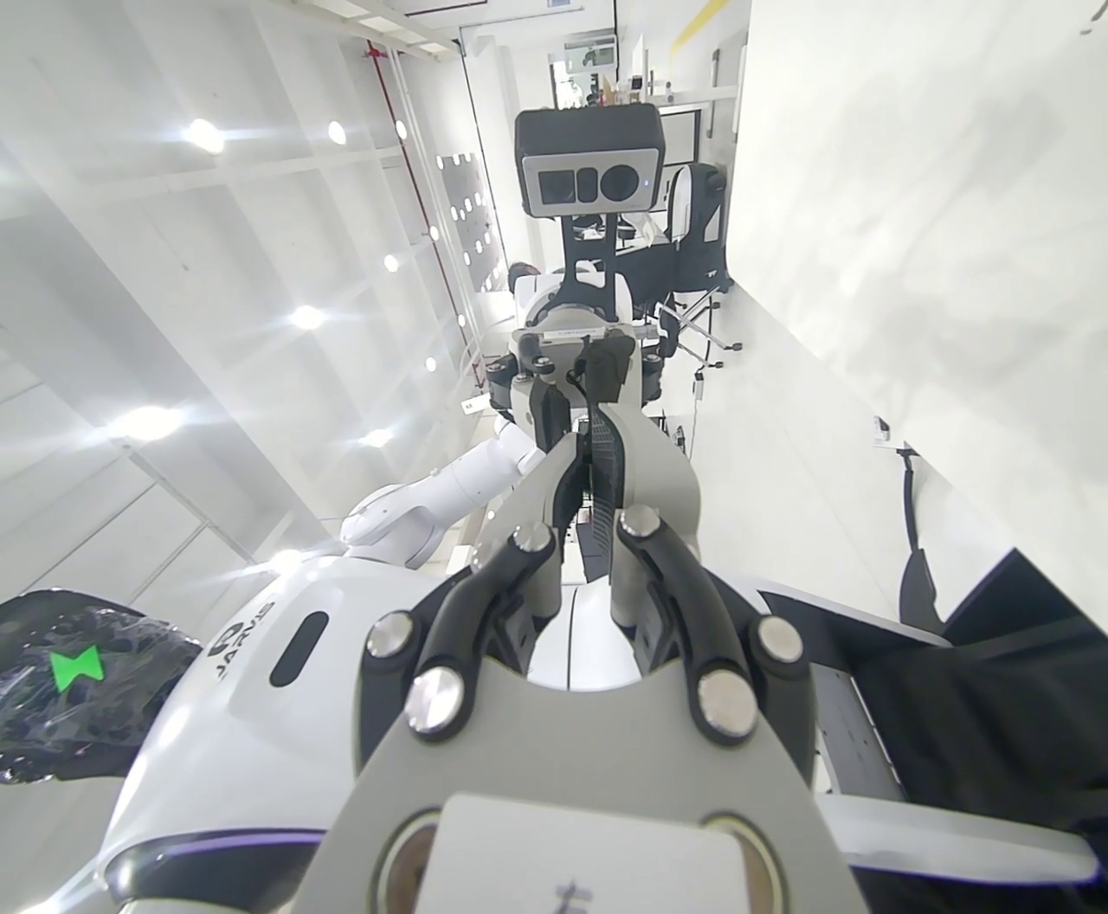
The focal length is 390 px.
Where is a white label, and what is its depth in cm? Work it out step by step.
Position in the image: (502, 855)
Opposite edges: (432, 853), (740, 853)
Apparent size = 740 − 432 = 308 px
Real size ≈ 3.7 cm
Distance = focal length × real size / apparent size = 390 × 3.7 / 308 = 4.7 cm
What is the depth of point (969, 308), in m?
0.215
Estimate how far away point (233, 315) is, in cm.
392.3
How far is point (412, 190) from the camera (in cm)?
633.1
